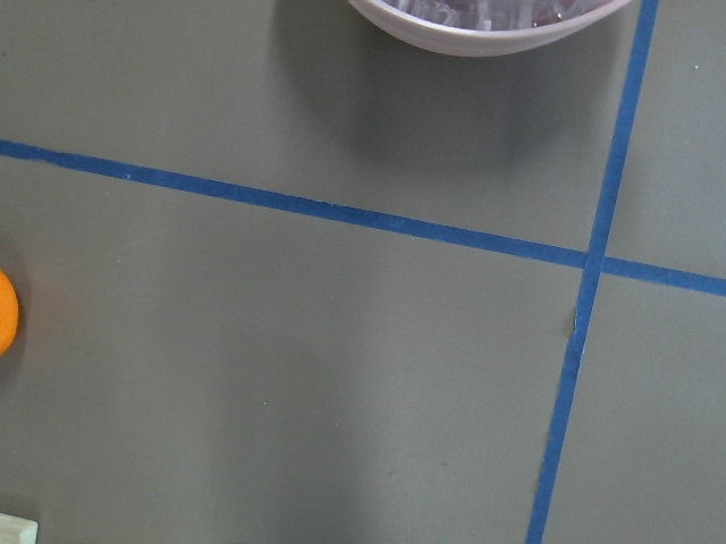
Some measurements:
i need the depth for the surface at 77,472
(in mm) Leave out the unit.
332
What distance is the surface at 35,41 from the camera at, in mm? Leave out the unit.
325
Tell me the distance between the surface at 65,155 and the surface at 494,288. (in mm) Leave out the unit.
278
How far away does the surface at 494,288 sit from the point where this was shot, in mm? Leave out the unit.
319
What's the spatial distance between the surface at 30,520 and the surface at 35,41, in mm? Leave out the unit.
304
